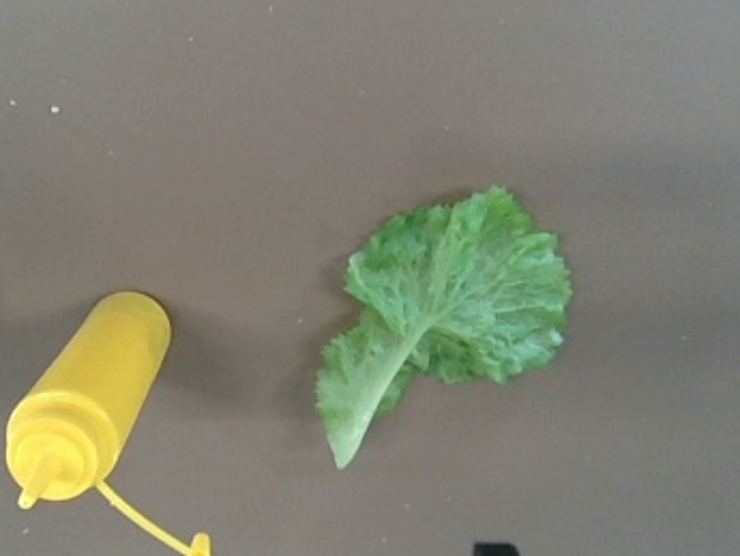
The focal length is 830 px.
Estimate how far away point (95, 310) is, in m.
0.448
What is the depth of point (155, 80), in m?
0.436
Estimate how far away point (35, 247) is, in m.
0.464
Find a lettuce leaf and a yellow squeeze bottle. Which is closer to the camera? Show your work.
Lettuce leaf: at (460, 286), depth ≈ 44.8 cm
Yellow squeeze bottle: at (74, 426), depth ≈ 33.0 cm
Compare the depths: 33.0 < 44.8
Closer to the camera: yellow squeeze bottle
